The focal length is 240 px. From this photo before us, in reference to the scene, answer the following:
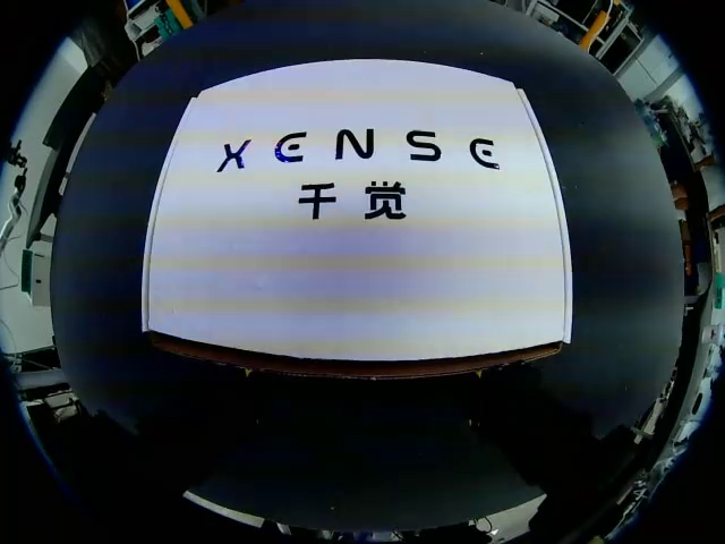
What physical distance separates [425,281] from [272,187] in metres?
0.060

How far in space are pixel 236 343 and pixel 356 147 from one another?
0.262ft

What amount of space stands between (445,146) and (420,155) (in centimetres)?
1.2

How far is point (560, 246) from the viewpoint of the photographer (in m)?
0.073

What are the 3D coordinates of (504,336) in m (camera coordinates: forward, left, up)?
(0.069, -0.048, -0.024)

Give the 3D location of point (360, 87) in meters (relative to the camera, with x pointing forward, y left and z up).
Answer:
(0.084, 0.002, 0.078)

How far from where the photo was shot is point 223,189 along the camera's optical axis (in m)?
0.076

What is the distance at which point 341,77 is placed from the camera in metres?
0.085

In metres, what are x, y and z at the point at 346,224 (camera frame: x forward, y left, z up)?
(0.074, 0.006, 0.013)

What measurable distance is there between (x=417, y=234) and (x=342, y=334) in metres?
0.039

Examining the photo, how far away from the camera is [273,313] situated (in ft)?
0.233

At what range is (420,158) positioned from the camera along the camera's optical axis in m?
0.078

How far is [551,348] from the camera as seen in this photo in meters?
0.070

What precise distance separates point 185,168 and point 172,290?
0.054 m

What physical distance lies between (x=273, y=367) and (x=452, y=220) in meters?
0.077

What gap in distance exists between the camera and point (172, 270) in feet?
0.242

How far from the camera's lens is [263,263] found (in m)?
0.073

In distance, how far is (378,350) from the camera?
0.227ft
